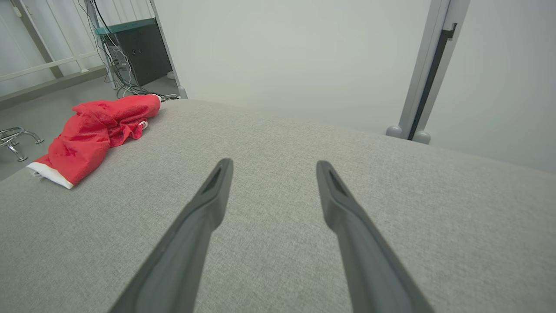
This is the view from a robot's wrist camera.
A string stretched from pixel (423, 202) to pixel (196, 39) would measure 0.931 m.
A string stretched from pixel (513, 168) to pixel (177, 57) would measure 1.141 m.
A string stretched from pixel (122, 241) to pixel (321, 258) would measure 0.202 m.
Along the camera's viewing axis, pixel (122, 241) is 0.216 m out.
